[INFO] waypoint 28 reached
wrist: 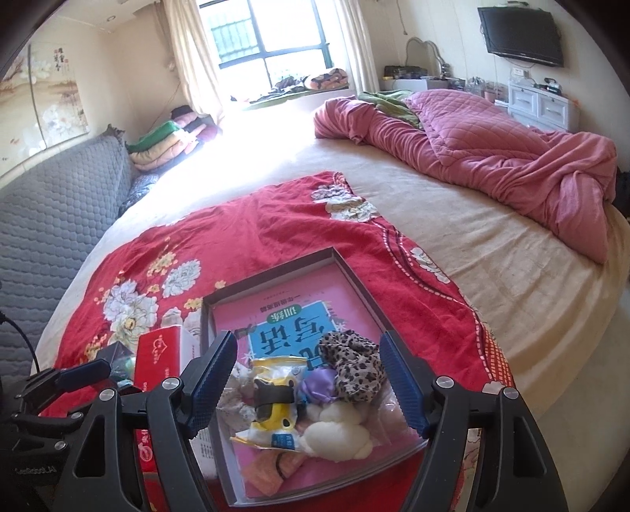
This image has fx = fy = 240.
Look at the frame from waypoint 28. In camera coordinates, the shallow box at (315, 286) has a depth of thirty-six centimetres.
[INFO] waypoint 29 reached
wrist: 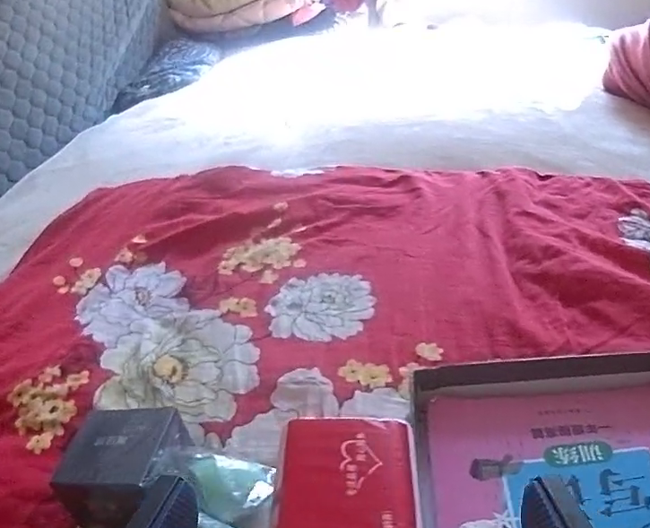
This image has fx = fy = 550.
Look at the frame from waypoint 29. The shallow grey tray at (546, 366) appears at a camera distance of thirty-nine centimetres.
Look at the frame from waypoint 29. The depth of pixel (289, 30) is one hundred eighty-four centimetres.
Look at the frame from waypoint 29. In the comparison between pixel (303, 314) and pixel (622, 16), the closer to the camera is pixel (303, 314).
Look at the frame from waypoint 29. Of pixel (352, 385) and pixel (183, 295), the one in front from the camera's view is pixel (352, 385).
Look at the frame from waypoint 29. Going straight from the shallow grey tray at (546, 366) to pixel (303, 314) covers twenty-three centimetres.
